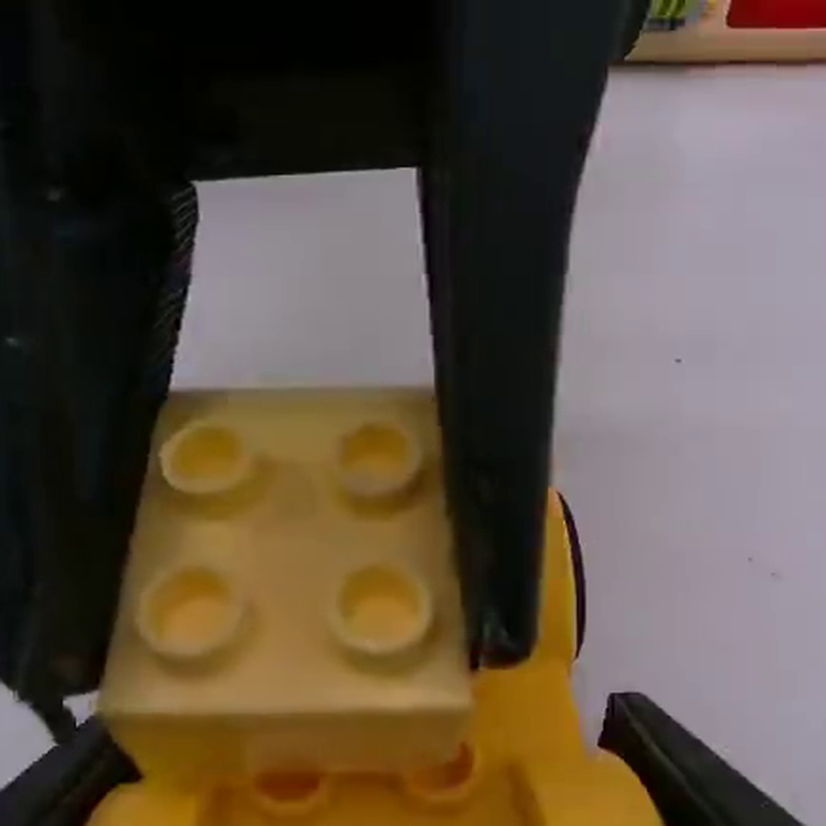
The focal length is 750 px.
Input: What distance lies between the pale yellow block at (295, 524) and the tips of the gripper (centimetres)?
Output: 4
